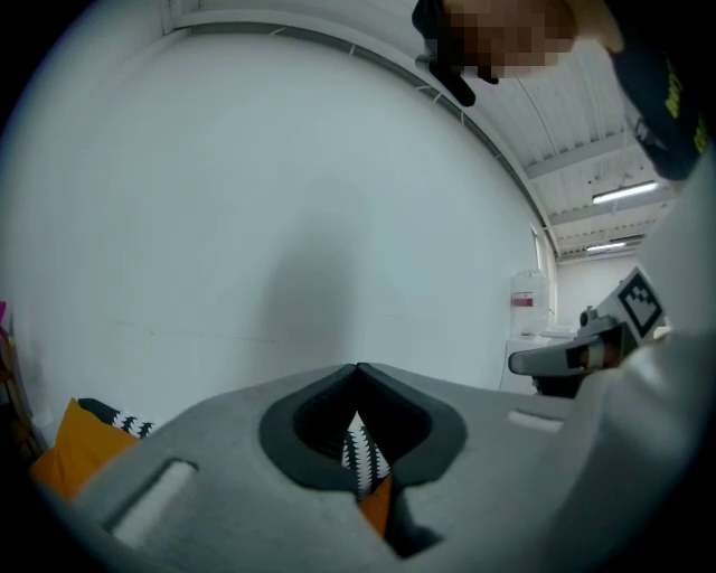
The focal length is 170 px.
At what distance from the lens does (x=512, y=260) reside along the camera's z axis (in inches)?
42.82

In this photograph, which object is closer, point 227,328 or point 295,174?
point 227,328

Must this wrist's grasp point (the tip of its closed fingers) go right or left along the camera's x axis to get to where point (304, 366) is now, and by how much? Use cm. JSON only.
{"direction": "left", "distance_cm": 14.9}

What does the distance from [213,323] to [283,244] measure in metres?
0.264

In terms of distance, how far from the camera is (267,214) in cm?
39.5

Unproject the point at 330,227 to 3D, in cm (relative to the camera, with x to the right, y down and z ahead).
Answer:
(-8.0, -16.7, 46.8)

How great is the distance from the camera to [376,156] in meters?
0.567

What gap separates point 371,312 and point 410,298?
158mm

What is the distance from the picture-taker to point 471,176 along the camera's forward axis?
0.910 metres

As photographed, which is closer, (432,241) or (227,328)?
(227,328)

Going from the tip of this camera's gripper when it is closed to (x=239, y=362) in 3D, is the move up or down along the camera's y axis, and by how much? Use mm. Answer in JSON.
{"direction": "down", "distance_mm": 134}

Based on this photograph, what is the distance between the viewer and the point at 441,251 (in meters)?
0.665

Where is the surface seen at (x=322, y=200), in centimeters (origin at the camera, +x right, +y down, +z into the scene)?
(-10.6, -25.1, 46.4)

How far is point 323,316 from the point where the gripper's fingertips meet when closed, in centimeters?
34.8

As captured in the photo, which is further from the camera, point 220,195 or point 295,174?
point 295,174

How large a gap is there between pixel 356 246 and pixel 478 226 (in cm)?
82.6

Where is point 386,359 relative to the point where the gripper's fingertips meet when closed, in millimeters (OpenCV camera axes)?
(82, 187, 404)

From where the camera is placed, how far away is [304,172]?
1.455ft

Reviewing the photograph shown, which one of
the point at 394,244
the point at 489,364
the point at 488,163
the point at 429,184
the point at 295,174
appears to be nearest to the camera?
the point at 295,174

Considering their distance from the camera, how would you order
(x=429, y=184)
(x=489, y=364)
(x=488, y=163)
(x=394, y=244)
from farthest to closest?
(x=488, y=163), (x=489, y=364), (x=429, y=184), (x=394, y=244)

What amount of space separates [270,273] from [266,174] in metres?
0.292

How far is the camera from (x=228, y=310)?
343mm

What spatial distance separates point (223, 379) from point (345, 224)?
1.764ft

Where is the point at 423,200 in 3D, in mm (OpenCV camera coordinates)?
(277, -362, 651)

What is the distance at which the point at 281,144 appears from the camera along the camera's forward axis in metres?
0.413

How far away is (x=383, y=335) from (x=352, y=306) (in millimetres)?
139

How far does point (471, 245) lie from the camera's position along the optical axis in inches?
30.91
